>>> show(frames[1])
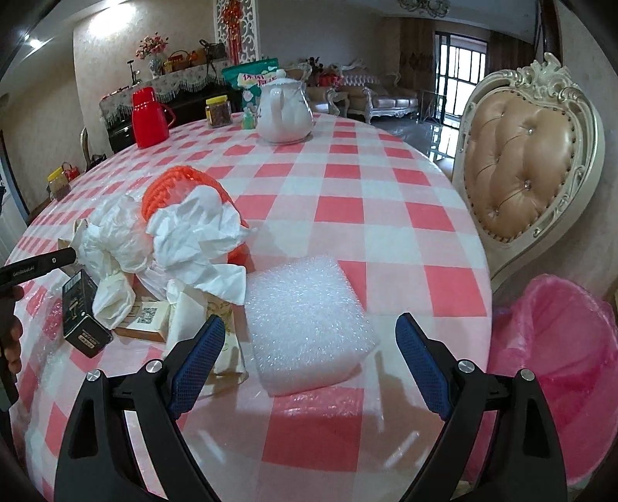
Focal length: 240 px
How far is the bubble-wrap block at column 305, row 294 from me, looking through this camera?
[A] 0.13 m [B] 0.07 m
[A] 0.13 m
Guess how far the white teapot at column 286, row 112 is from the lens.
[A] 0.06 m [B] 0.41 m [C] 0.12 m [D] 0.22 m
[B] 0.41 m
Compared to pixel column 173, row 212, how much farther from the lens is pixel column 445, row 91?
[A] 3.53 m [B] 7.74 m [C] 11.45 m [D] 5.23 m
[A] 3.53 m
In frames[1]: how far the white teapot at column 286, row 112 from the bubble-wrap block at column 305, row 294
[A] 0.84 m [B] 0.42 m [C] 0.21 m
[B] 0.42 m
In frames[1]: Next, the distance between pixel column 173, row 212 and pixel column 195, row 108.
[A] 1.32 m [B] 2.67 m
[B] 2.67 m
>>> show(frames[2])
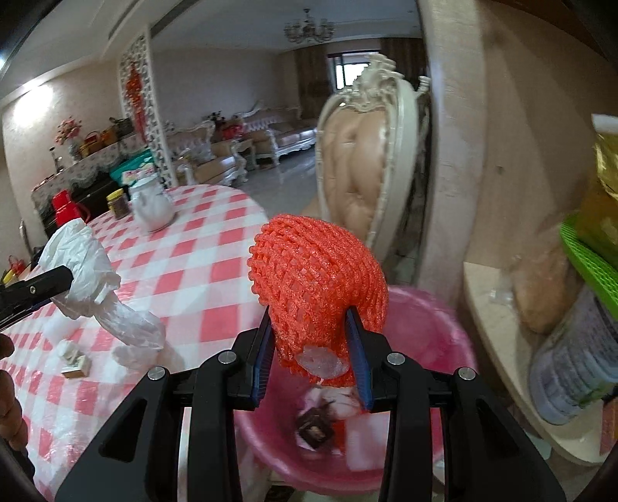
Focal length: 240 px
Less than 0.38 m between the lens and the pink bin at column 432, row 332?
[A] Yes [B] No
[A] Yes
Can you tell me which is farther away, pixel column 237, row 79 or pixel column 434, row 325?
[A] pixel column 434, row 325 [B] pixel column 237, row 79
[B] pixel column 237, row 79
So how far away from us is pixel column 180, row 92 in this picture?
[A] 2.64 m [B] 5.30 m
[A] 2.64 m
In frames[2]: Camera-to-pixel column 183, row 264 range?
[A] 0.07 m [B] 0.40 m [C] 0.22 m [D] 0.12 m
[B] 0.40 m
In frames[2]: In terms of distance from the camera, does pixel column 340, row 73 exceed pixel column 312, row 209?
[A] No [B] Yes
[B] Yes
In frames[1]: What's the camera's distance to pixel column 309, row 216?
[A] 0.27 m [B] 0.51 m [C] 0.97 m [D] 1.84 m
[A] 0.27 m
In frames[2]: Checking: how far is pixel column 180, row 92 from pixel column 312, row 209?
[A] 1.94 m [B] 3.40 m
[B] 3.40 m
